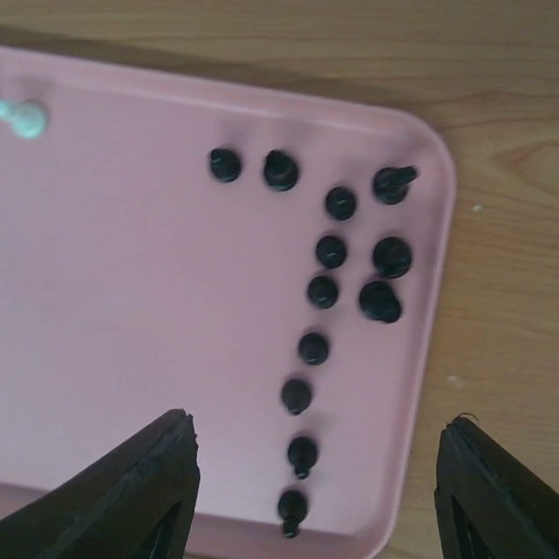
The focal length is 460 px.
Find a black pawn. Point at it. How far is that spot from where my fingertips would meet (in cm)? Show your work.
Where the fingertips would meet: at (321, 440), depth ≈ 9.5 cm
Black pawn: at (304, 448), depth ≈ 21.9 cm
Ahead = object depth − fingertip depth = 21.9 − 9.5 = 12.4 cm
Right of the fingertips ≈ -0.7 cm
Down from the fingertips ≈ 4.8 cm
Total distance = √(ahead² + right² + down²) = √(12.4² + (-0.7)² + 4.8²) = 13.3 cm
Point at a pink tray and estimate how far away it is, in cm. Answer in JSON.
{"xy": [125, 285], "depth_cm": 22.2}
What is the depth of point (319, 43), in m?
0.22
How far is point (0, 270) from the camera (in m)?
0.22
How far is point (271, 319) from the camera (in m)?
0.22
